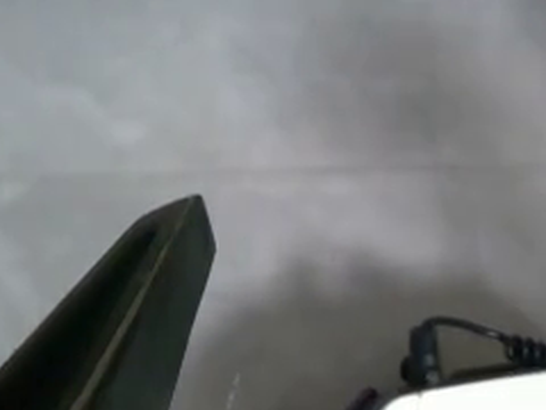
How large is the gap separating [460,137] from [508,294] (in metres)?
0.198

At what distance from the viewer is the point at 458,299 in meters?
0.834

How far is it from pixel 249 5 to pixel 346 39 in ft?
0.383

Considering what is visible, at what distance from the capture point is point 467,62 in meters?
0.890

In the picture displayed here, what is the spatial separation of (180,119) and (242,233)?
14.1 cm

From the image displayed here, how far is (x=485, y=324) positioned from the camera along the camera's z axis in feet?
2.700

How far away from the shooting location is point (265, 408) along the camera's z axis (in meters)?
0.801

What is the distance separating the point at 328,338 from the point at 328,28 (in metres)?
0.361

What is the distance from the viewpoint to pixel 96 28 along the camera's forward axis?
863mm

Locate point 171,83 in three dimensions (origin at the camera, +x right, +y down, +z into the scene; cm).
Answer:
(-10.6, -13.2, 85.9)

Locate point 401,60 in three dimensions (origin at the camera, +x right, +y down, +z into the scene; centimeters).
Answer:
(15.4, -17.4, 88.3)

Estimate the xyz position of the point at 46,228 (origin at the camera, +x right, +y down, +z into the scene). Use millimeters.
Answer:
(-226, 26, 823)

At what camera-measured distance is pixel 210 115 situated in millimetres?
856

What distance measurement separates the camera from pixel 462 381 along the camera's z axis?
22.37 inches

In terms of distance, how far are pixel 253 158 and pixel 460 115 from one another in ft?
0.829

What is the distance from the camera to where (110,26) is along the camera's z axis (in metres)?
0.865

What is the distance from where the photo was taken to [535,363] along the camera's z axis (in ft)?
1.871

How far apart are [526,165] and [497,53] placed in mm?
145
